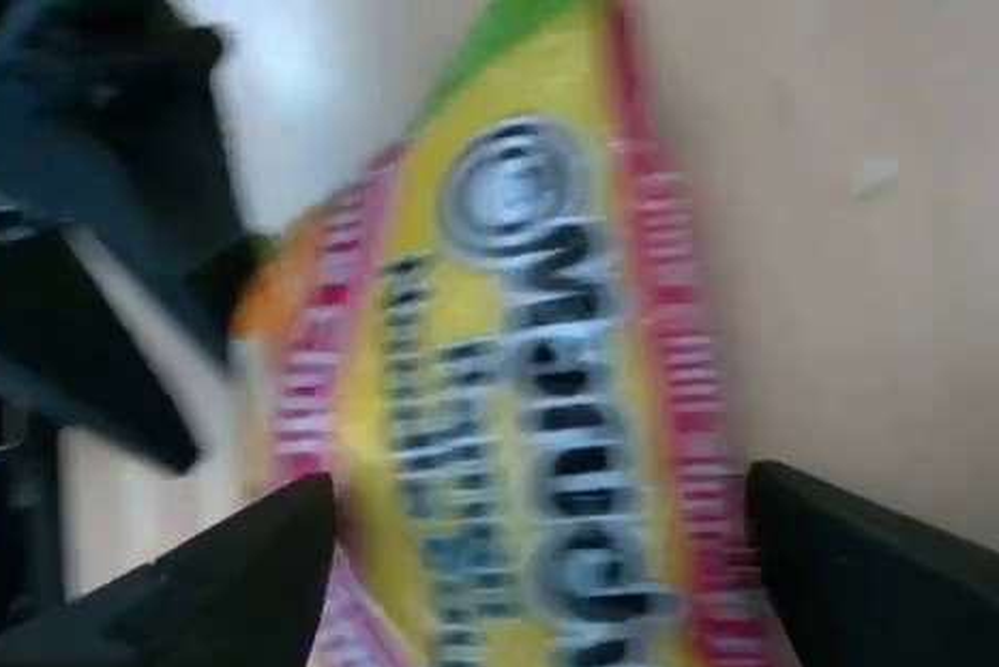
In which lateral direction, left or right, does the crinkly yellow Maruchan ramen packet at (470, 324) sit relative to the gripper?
left
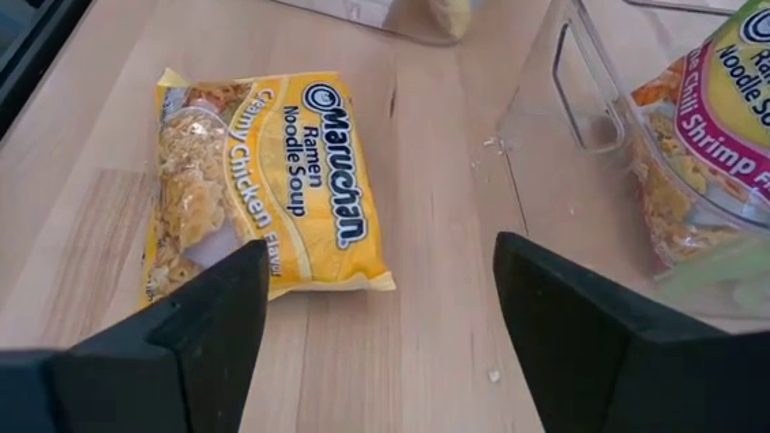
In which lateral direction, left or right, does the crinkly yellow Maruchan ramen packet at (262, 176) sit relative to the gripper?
left
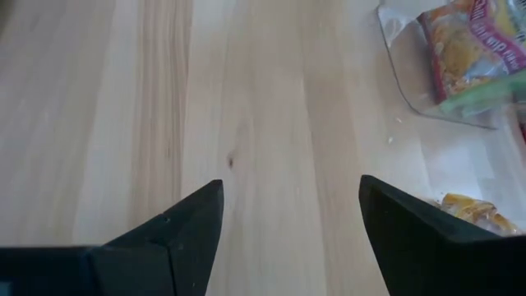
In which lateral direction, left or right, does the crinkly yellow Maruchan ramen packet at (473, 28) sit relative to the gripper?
right
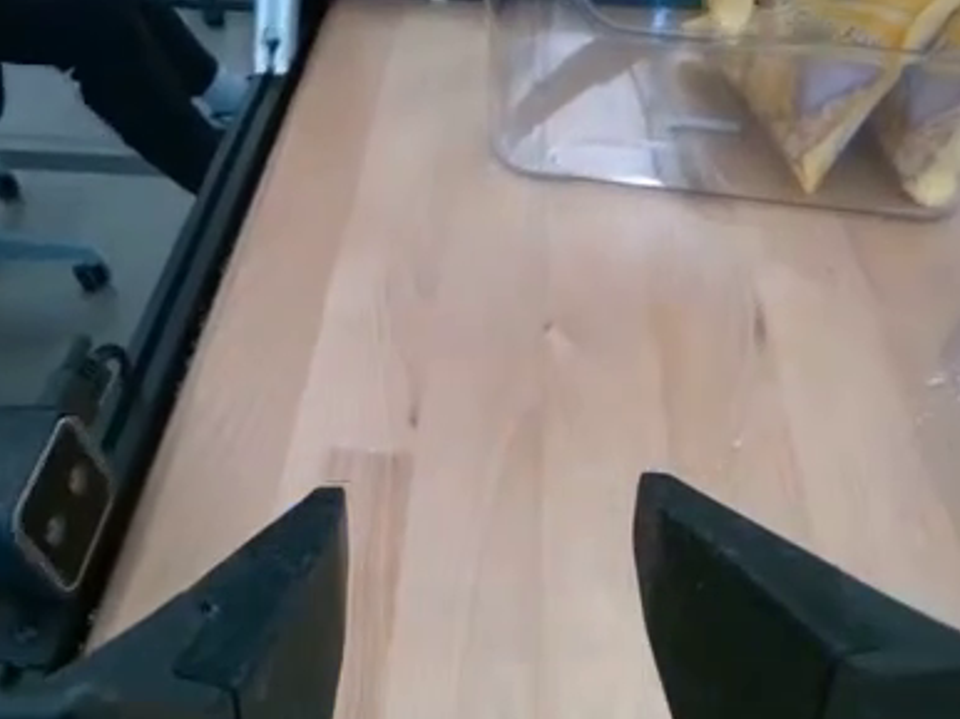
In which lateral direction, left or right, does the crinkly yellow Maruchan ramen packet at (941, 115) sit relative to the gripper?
right
